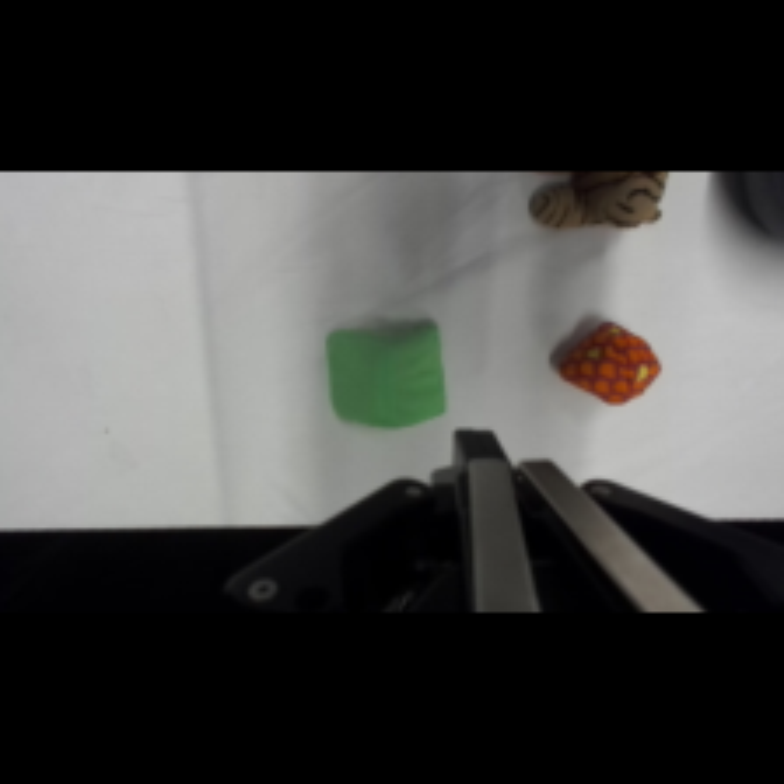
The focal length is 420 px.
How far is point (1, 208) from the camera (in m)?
0.34
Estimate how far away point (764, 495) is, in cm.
42.7
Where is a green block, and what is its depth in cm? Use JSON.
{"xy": [386, 376], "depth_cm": 34.6}
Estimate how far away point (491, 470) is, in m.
0.12
